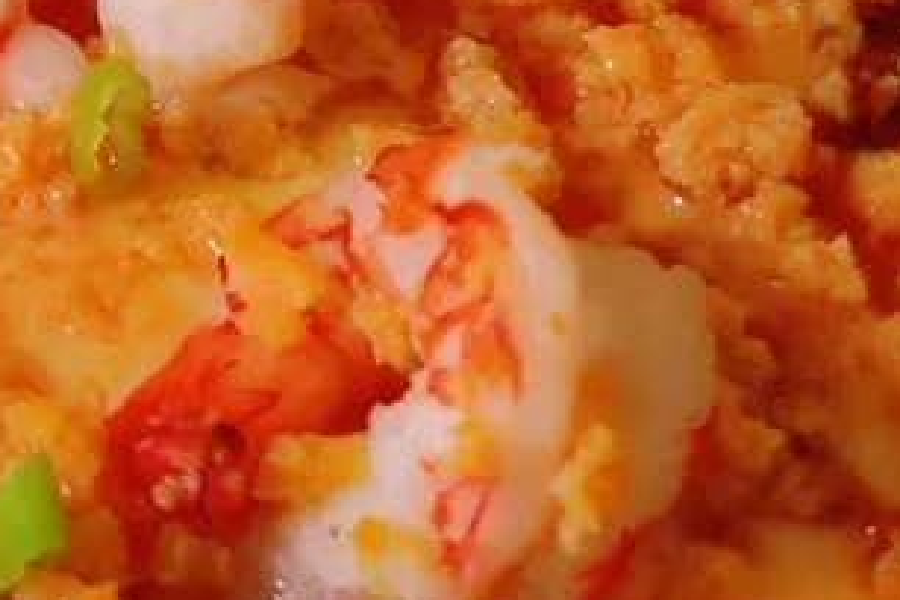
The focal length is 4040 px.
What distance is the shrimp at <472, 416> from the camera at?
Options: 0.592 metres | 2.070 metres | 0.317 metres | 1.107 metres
0.317 metres

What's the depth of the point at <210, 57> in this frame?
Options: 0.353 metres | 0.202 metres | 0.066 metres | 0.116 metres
0.353 metres

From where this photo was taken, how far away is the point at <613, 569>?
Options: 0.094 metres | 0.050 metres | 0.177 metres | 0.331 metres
0.331 metres

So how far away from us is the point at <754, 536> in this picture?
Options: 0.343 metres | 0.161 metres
0.343 metres

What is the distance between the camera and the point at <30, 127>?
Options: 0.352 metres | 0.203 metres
0.352 metres

